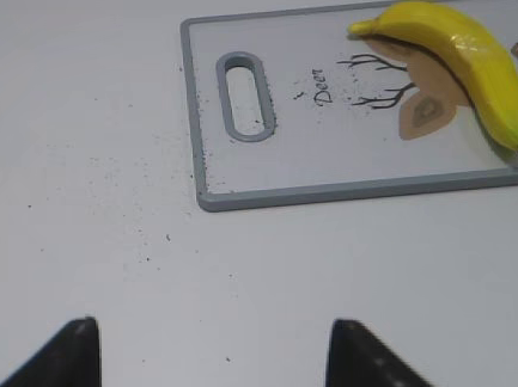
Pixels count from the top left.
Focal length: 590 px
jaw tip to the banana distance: 16.7 in
